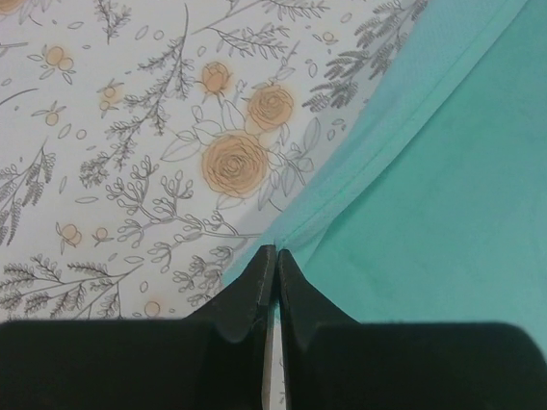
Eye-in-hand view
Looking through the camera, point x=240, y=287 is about 100 mm away.
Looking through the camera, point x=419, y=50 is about 217 mm away.
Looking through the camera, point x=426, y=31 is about 220 mm away.
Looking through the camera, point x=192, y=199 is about 224 mm away.
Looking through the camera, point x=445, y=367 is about 31 mm away.
